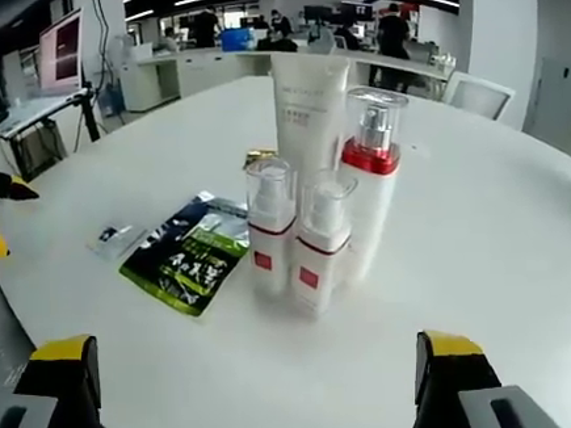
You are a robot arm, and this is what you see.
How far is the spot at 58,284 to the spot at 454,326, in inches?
Roughly 16.2 inches
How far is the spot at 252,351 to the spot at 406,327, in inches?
Roughly 5.2 inches
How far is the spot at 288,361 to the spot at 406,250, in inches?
Roughly 7.0 inches
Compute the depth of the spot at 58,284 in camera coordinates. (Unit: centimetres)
Roughly 22.8 centimetres
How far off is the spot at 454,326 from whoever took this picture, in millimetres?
Roughly 207 millimetres
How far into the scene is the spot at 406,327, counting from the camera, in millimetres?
Roughly 211 millimetres
